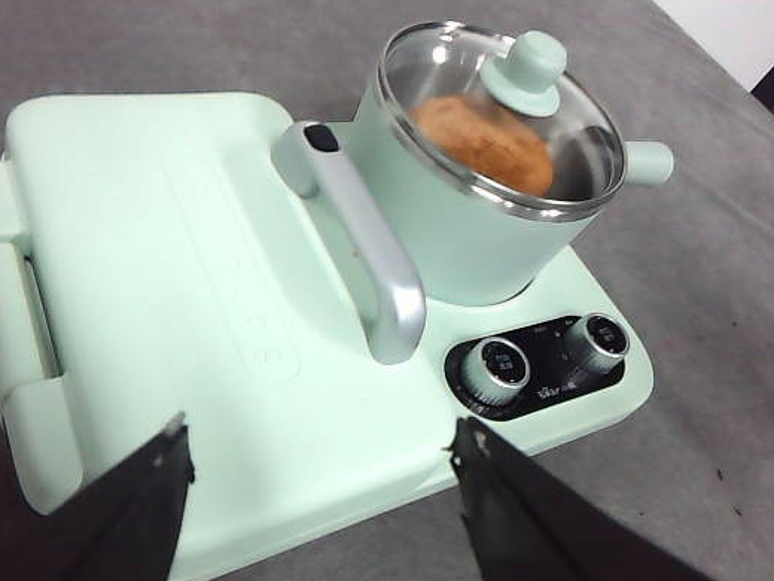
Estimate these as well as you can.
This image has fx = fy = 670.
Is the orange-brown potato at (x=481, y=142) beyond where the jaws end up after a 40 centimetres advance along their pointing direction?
No
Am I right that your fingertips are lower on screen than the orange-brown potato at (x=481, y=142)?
Yes
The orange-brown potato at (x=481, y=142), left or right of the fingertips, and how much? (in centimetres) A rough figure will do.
Right by 9 centimetres
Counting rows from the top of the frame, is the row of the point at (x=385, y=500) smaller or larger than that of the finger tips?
Larger
